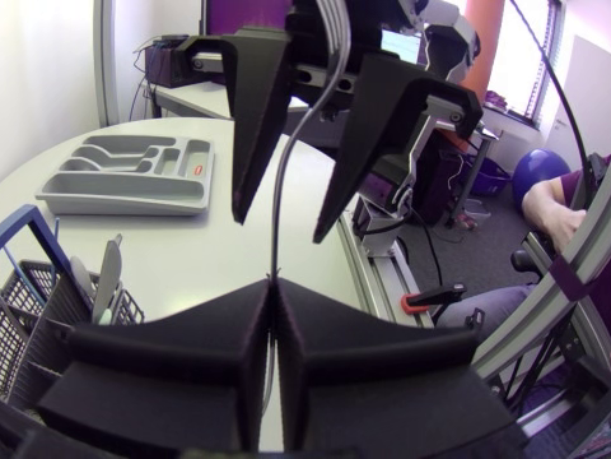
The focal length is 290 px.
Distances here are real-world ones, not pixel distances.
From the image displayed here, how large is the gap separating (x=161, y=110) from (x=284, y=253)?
1301 mm

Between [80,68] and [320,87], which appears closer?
[320,87]

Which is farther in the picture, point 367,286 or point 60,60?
point 60,60

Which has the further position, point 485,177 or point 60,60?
point 485,177

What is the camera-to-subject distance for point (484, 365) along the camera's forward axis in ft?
0.643

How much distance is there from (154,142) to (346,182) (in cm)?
68.7

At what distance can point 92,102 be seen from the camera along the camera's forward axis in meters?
0.908

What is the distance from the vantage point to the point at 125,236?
42.3 centimetres

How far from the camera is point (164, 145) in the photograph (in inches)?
23.25

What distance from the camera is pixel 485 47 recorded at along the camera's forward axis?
158.2 cm

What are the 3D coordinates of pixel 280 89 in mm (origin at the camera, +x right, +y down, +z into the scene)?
(-9, -55, 104)

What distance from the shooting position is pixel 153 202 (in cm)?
43.9

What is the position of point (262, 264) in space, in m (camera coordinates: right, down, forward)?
(-0.065, 0.055, 0.442)

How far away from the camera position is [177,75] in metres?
1.103

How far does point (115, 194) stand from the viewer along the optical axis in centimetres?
49.0

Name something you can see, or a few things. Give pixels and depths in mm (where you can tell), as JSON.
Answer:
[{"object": "white organizer", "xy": [131, 179], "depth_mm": 483}, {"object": "basket", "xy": [17, 318]}]

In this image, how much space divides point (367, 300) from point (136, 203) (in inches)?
15.90

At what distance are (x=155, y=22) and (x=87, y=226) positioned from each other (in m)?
1.780
